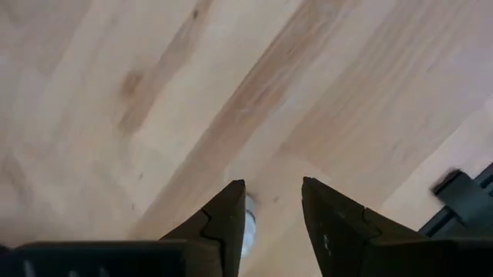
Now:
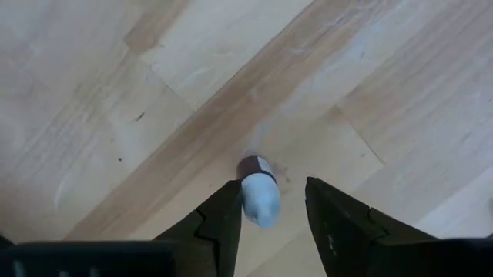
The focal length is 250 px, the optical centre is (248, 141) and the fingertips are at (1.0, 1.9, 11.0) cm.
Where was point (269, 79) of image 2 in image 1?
[229, 133]
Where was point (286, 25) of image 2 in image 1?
[233, 93]
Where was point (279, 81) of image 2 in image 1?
[236, 132]
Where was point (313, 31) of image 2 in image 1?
[254, 93]
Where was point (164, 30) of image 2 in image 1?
[145, 115]
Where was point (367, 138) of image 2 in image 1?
[313, 161]
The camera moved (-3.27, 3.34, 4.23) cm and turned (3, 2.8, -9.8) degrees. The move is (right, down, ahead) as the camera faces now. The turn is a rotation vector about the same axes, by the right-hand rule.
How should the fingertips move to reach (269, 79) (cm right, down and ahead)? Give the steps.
In image 1: (229, 133)
Lens distortion: small
With the camera's turn undone = (229, 133) rotated by (-3, -2.8, 9.8) degrees = (217, 142)
Disparity in y = 142 - 79 = 63 px
Pixels from centre = 142 - 141 = 1 px
Depth = (focal length × move down - pixels from centre × move ahead) / disparity = (250 × 3.34 - 1 × 4.23) / 63 = (835 - 4.23) / 63 = 830.77 / 63 = 13.2 cm
Right of the camera = (x - centre x) × depth / focal length = (269 - 248) × 13.2 / 250 = 1.1 cm
Down from the camera = (y - centre y) × depth / focal length = (79 - 141) × 13.2 / 250 = -3.3 cm
Offset = (right, down, depth) - fingertips = (1.1, -3.3, 13.2) - (1.0, 1.9, 11.0) = (0.1, -5.2, 2.2) cm
If I closed now, would that point be between the fingertips? no
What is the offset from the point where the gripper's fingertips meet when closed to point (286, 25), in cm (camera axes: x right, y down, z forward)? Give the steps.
In image 1: (233, 93)
Lens distortion: small
With the camera's turn undone = (233, 93) rotated by (-3, -2.8, 9.8) degrees = (228, 103)
Disparity in y = 103 - 25 = 78 px
Pixels from centre = 103 - 141 = -38 px
Depth = (focal length × move down - pixels from centre × move ahead) / disparity = (250 × 3.34 - (-38) × 4.23) / 78 = (835 - (-160.74)) / 78 = 995.74 / 78 = 12.8 cm
Right of the camera = (x - centre x) × depth / focal length = (286 - 248) × 12.8 / 250 = 1.9 cm
Down from the camera = (y - centre y) × depth / focal length = (25 - 141) × 12.8 / 250 = -5.9 cm
Offset = (right, down, depth) - fingertips = (1.9, -5.9, 12.8) - (1.0, 1.9, 11.0) = (0.9, -7.8, 1.8) cm
If I closed now, would that point be between the fingertips? no
